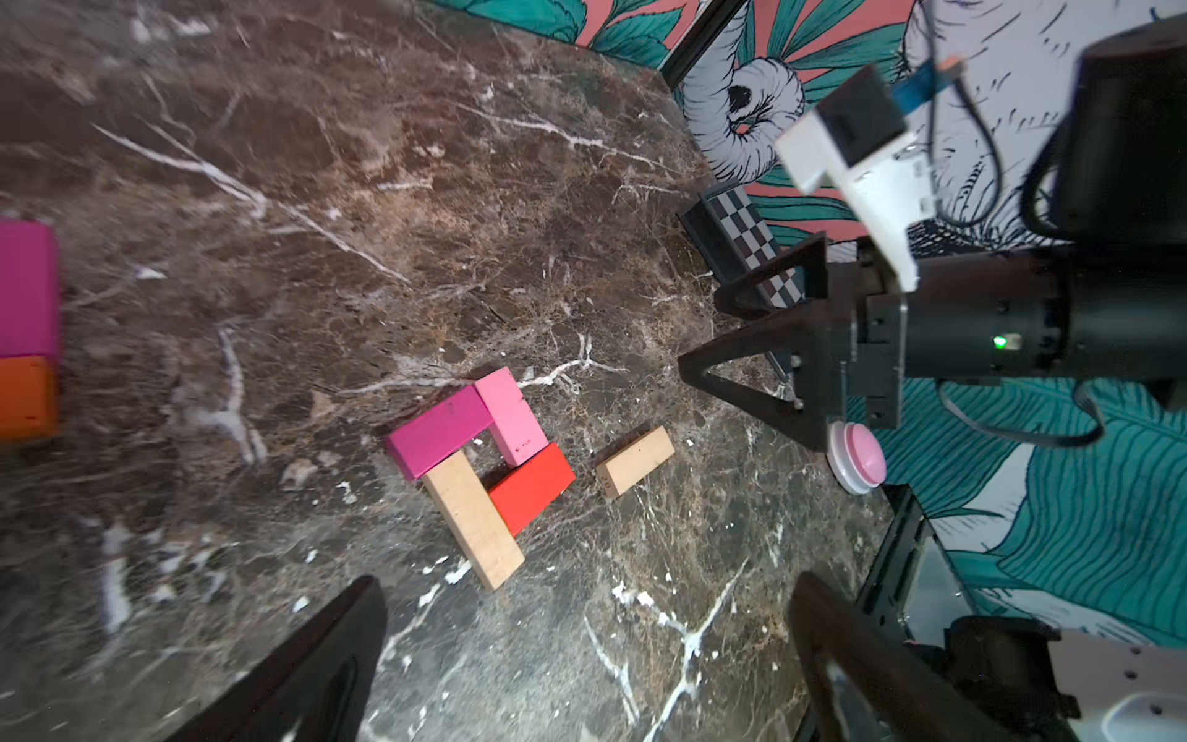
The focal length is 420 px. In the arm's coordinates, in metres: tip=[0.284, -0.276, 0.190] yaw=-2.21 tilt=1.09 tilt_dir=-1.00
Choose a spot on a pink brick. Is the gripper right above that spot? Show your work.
Pink brick: at (426, 441)
Spot straight below the gripper: (400, 605)
Offset right in the picture ~ -0.005 m (measured in the arm's xy plane; from this camera angle, the point appears right of the landing spot)
Offset up in the picture ~ 0.080 m
Picture right, in the arm's axes = (cos(yaw), sin(yaw)) = (cos(-2.21), sin(-2.21)) = (-0.597, -0.803)
Picture up, in the arm's axes = (-sin(yaw), cos(yaw)) = (0.803, -0.597)
Move = offset right * picture right + offset up * picture up = -0.005 * (-0.597, -0.803) + 0.080 * (0.803, -0.597) = (0.067, -0.044) m
Goal = tip + move = (0.284, -0.276) + (0.067, -0.044) = (0.351, -0.320) m
Distance to move = sqrt(0.067**2 + (-0.044)**2) = 0.080 m
Lined up (within 0.02 m)? 0.080 >= 0.02, so no
